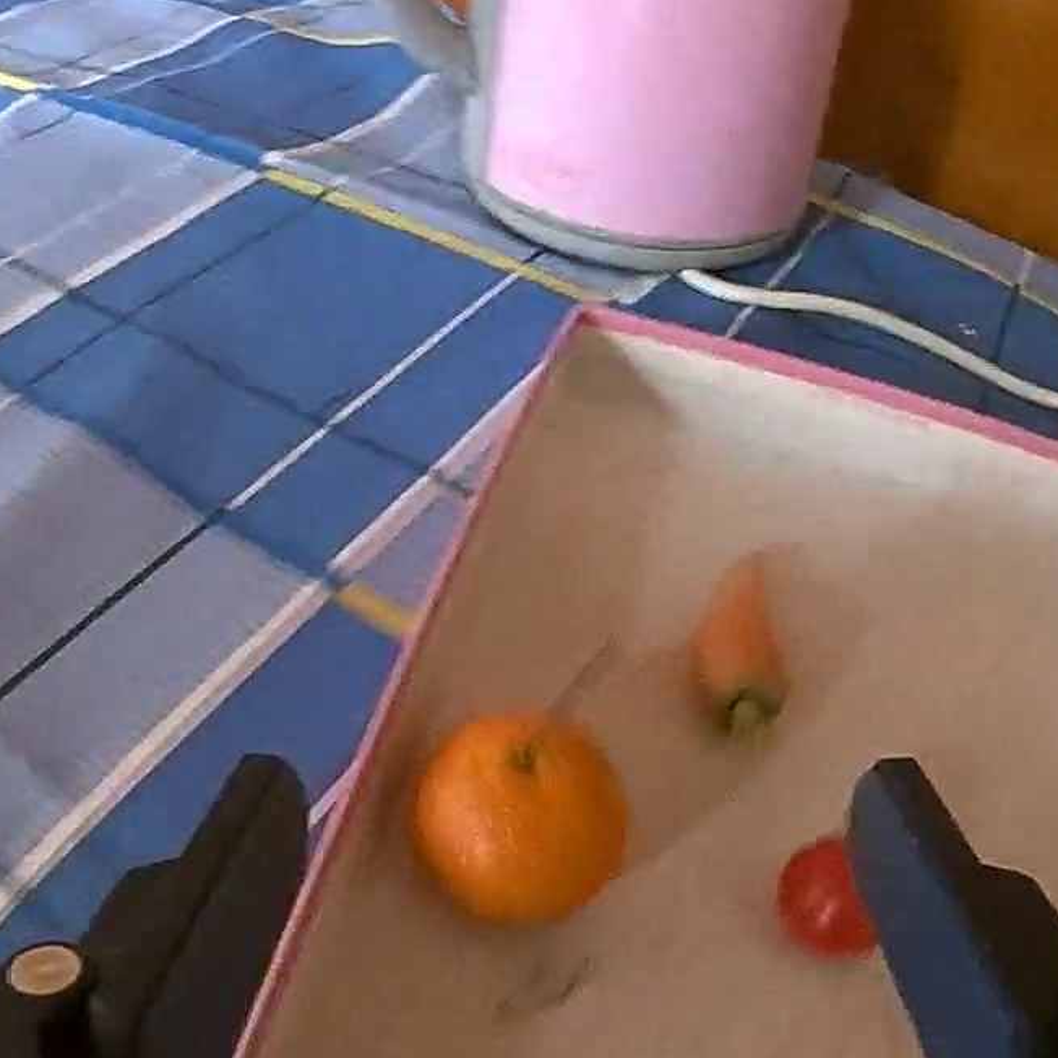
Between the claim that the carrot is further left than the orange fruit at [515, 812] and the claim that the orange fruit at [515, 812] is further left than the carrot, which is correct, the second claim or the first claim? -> The second claim.
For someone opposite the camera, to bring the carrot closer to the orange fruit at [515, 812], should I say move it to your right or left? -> Right.
